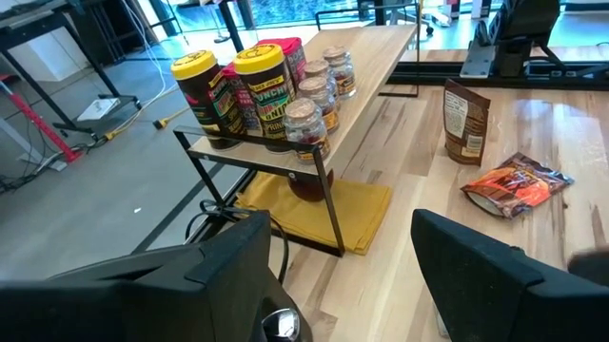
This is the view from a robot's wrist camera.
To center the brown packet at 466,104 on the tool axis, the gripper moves 20.3 cm to the right and 0.3 cm up.
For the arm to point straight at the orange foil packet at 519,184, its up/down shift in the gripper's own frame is 9.6 cm down.
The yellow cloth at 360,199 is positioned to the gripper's right.
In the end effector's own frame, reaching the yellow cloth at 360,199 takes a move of 6.7 cm to the right, 13.6 cm down and 32.3 cm forward.
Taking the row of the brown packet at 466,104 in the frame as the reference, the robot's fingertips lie below it.
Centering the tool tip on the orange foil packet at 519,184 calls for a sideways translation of 27.0 cm to the right.
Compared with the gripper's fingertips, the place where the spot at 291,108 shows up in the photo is higher.
